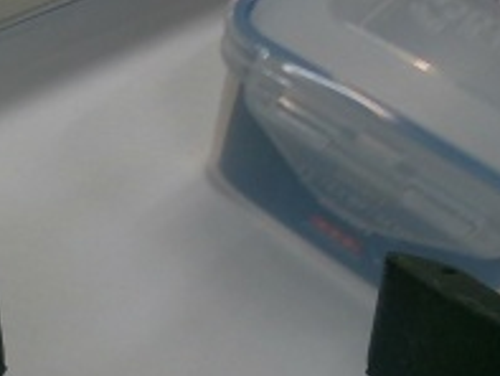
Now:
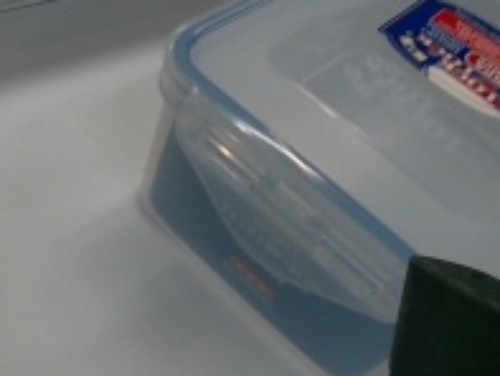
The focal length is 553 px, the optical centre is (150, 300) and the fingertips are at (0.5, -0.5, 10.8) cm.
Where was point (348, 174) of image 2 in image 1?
[428, 112]
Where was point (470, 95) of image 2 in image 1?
out of view
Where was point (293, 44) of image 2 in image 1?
out of view
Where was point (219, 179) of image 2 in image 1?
[294, 139]
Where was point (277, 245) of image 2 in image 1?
[362, 196]
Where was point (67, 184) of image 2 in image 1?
[136, 165]
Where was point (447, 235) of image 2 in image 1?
out of view
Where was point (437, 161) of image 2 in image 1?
out of view
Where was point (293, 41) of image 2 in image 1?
out of view
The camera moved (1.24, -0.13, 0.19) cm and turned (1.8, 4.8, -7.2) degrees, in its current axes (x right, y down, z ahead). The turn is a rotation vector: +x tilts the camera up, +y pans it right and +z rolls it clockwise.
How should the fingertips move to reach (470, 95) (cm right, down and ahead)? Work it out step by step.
Same point in image 1: out of view, so can't triangulate
Estimated depth ≈ 17.0 cm
Right of the camera ≈ 10.0 cm
Down from the camera ≈ -6.4 cm
From the fingertips = (right, down, depth) - fingertips = (10.0, -6.4, 17.0) - (0.5, -0.5, 10.8) = (9.5, -5.9, 6.2) cm
Is that point where the fingertips would close? no
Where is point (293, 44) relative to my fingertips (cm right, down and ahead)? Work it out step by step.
Same point in image 1: out of view, so can't triangulate
Estimated depth ≈ 16.4 cm
Right of the camera = (x - centre x) · depth / focal length = (293 - 150) · 16.4 / 553 = 4.2 cm
Down from the camera = (y - centre y) · depth / focal length = (44 - 300) · 16.4 / 553 = -7.6 cm
From the fingertips = (right, down, depth) - fingertips = (4.2, -7.6, 16.4) - (0.5, -0.5, 10.8) = (3.7, -7.1, 5.6) cm
Is that point where the fingertips would close? no
